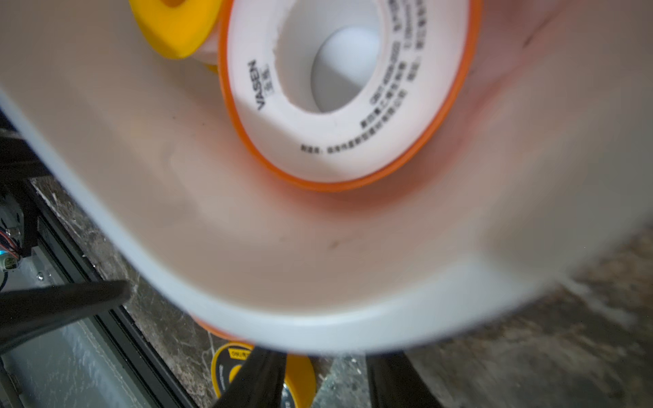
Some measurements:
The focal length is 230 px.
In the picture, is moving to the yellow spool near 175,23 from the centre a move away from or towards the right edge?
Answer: away from
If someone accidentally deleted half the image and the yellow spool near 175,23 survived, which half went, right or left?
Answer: right
